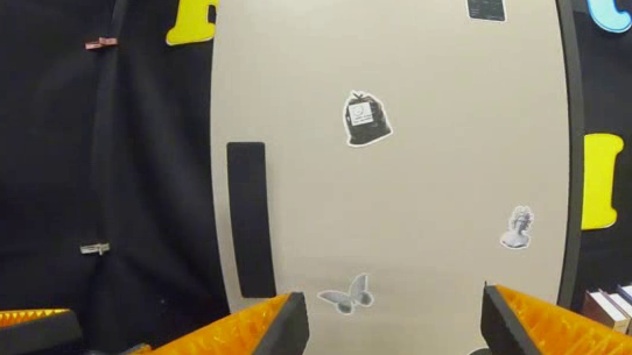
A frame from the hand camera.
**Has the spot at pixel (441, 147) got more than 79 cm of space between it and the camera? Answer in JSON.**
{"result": false}

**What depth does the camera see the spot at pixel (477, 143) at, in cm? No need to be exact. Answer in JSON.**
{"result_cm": 36}

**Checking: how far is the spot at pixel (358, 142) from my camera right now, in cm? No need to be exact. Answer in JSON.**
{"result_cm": 36}

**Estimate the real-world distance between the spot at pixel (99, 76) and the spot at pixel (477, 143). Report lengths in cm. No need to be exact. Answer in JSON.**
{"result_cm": 98}

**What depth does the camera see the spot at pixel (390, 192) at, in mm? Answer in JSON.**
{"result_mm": 370}

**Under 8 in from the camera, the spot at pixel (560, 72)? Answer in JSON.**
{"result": false}

